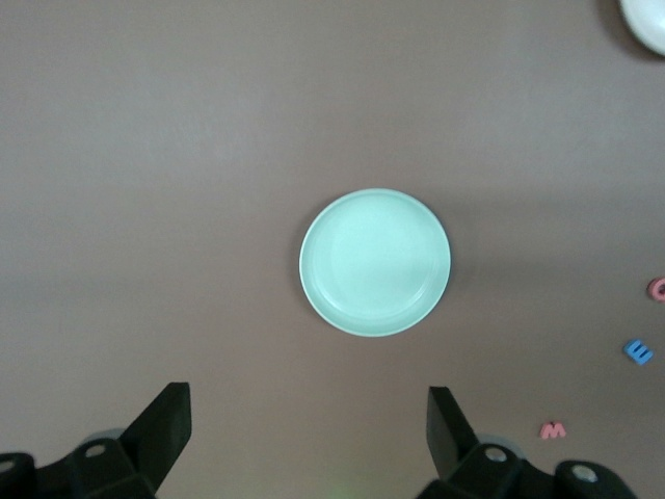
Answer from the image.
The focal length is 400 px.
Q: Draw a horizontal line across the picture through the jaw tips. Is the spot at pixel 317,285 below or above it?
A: Above.
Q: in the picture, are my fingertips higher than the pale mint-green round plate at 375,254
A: No.
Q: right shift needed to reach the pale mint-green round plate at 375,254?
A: Yes.
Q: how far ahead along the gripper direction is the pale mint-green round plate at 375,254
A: 15.4 inches.
